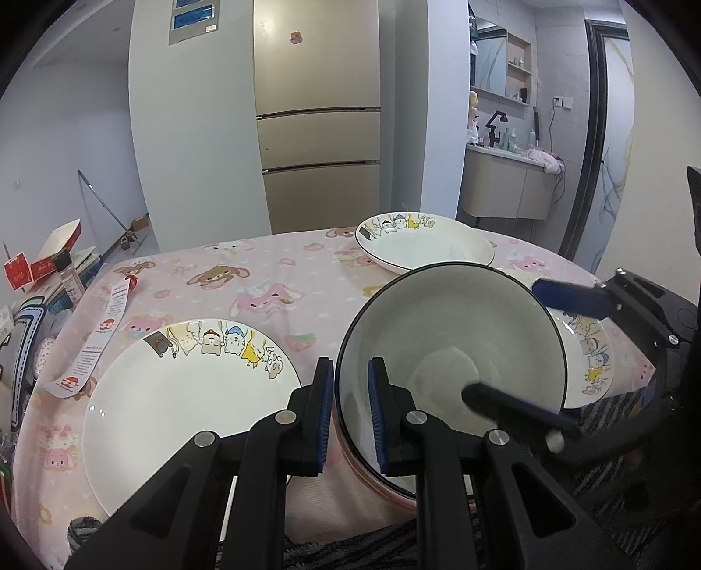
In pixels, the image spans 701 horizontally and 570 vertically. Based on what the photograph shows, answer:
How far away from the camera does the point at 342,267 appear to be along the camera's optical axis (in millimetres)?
363

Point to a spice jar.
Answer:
(70,276)

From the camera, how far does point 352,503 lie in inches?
5.35

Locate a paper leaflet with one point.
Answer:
[105,333]

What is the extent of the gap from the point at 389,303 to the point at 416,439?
7.5 centimetres

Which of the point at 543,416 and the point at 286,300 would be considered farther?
the point at 286,300

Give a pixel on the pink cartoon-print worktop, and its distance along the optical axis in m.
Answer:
[272,281], 0.339 m

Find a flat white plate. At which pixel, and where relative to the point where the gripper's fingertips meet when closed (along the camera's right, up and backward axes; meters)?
(184, 404), offset (-0.145, -0.060, -0.059)

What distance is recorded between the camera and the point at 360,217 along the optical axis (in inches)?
49.04

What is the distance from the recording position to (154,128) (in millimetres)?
1095

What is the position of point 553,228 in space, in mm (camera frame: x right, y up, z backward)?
(1584, 529, -1616)

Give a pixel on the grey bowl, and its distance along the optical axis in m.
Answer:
[451,347], 0.142 m

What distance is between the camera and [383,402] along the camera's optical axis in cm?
8.8

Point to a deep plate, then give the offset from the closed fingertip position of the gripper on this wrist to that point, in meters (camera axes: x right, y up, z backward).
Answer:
(425, 246), offset (0.121, 0.114, -0.284)

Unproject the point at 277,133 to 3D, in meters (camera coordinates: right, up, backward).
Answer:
(-0.300, 0.671, -0.940)

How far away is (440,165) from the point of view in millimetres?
1216

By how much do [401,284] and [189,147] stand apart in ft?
5.800

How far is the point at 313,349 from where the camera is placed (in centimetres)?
24.7

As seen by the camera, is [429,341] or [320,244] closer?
[429,341]

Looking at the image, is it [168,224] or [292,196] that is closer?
[292,196]

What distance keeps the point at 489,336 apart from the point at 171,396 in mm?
256

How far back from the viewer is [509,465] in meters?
0.052

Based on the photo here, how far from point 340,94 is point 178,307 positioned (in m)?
1.040
